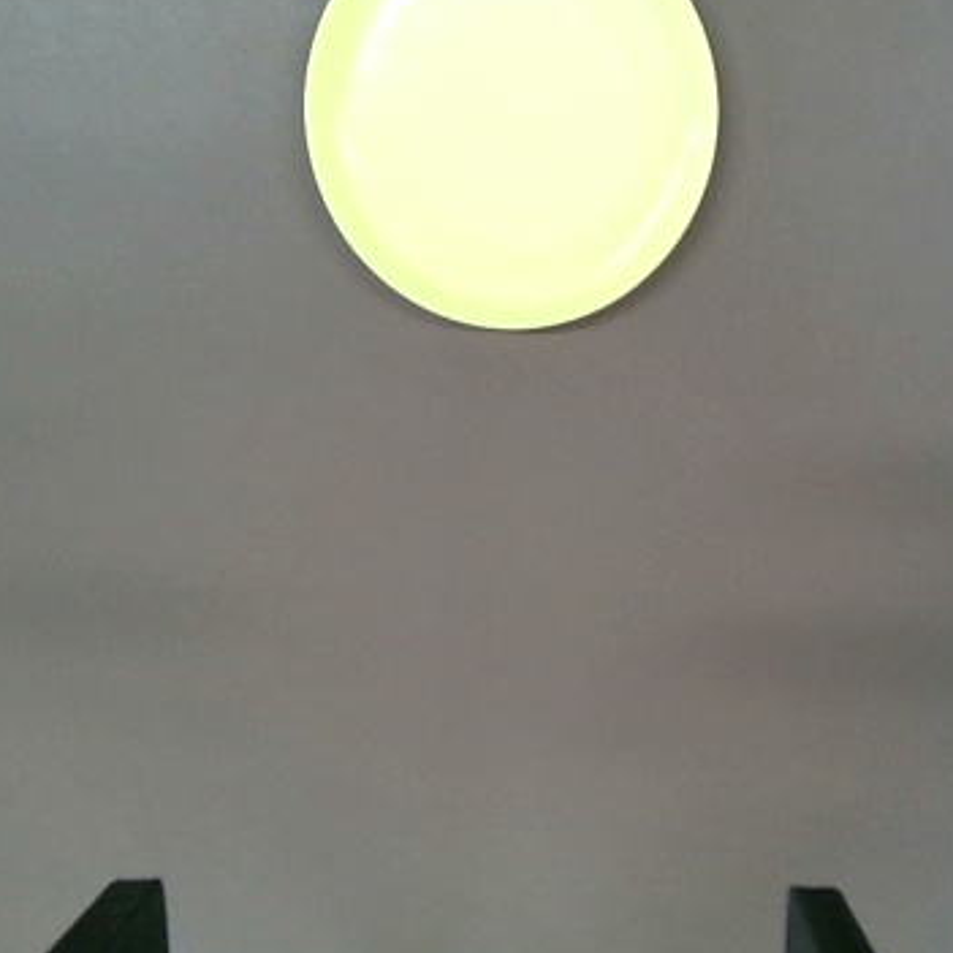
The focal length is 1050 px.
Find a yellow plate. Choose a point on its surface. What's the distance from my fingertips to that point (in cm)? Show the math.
Where the fingertips would meet: at (488, 913), depth ≈ 16.4 cm
Yellow plate: at (511, 99), depth ≈ 47.8 cm
Ahead = object depth − fingertip depth = 47.8 − 16.4 = 31.4 cm
Right of the fingertips ≈ -1.0 cm
Down from the fingertips ≈ -25.7 cm
Total distance = √(ahead² + right² + down²) = √(31.4² + (-1.0)² + (-25.7)²) = 40.6 cm
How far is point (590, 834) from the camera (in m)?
0.595
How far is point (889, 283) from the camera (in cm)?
49.7
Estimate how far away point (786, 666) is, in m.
0.558
